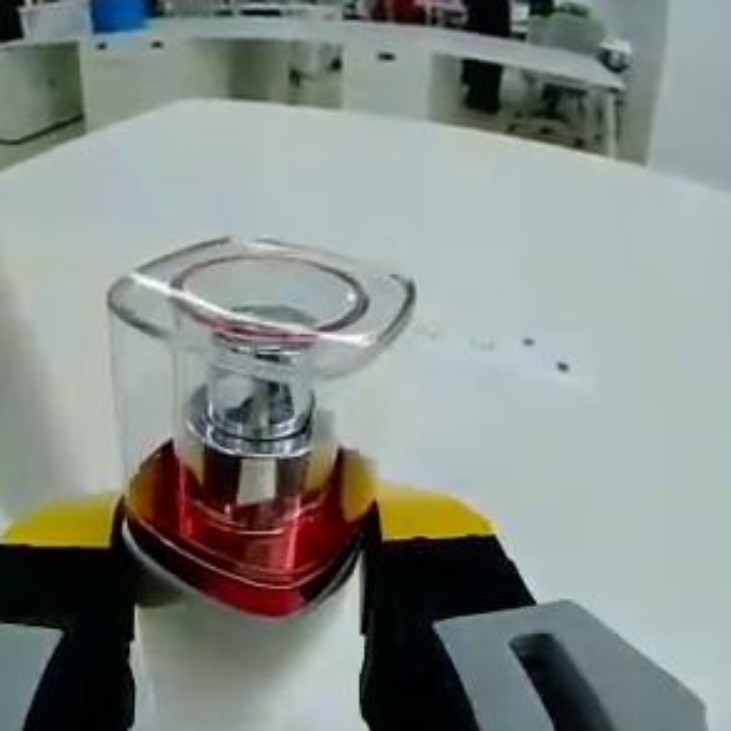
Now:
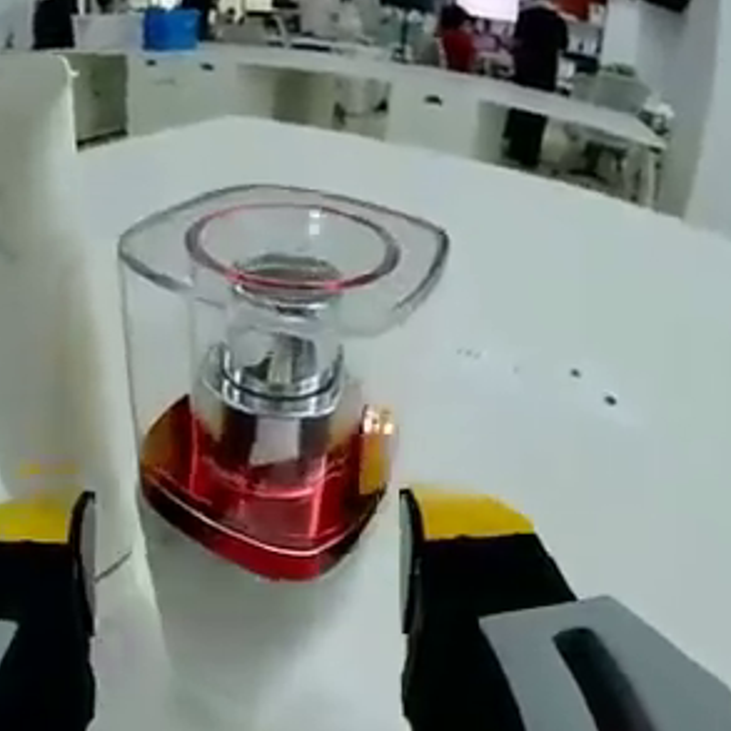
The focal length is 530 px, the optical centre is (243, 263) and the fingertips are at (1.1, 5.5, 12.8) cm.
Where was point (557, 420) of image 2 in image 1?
[518, 394]
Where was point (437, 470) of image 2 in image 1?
[397, 466]
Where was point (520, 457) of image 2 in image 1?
[483, 432]
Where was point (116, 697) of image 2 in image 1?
[145, 711]
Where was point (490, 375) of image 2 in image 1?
[447, 354]
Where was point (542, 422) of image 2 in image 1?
[503, 398]
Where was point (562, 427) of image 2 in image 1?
[524, 401]
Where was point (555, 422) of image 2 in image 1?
[516, 396]
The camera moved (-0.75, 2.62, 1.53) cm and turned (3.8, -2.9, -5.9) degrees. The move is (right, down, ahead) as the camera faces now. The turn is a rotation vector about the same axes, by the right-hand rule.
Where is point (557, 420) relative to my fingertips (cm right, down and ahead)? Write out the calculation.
In image 1: (518, 394)
Lens distortion: too large to triangulate
Depth ≈ 27.3 cm
Right of the camera ≈ 19.3 cm
Down from the camera ≈ 9.6 cm
Offset = (right, down, depth) − fingertips = (19.3, 9.6, 27.3) − (1.1, 5.5, 12.8) = (18.2, 4.1, 14.5) cm
Would closing now pinch that exact spot? no
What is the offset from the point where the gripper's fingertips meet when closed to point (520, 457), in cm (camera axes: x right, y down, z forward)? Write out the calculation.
In image 1: (483, 432)
Lens distortion: too large to triangulate
Depth ≈ 24.7 cm
Right of the camera ≈ 15.1 cm
Down from the camera ≈ 10.6 cm
Offset = (right, down, depth) − fingertips = (15.1, 10.6, 24.7) − (1.1, 5.5, 12.8) = (14.0, 5.1, 11.9) cm
Would closing now pinch that exact spot? no
